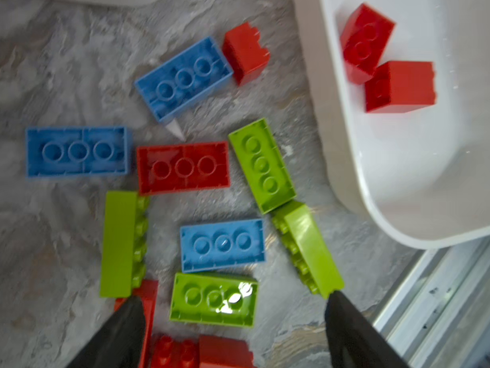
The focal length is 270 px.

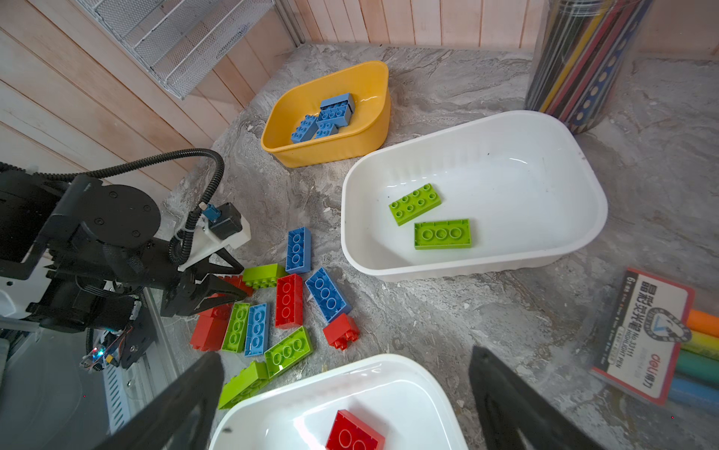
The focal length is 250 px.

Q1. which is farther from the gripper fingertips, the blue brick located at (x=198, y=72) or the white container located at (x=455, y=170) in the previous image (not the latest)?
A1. The white container

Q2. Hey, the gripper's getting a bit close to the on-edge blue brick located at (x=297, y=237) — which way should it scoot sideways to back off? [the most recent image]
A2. Right

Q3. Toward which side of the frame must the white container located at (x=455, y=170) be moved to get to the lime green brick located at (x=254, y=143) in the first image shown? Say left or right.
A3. Left

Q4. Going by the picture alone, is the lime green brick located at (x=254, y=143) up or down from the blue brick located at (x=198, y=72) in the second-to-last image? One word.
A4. Down

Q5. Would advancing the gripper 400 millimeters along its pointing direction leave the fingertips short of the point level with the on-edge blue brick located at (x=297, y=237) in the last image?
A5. No

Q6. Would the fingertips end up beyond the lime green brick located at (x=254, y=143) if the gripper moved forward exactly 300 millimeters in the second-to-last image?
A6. Yes

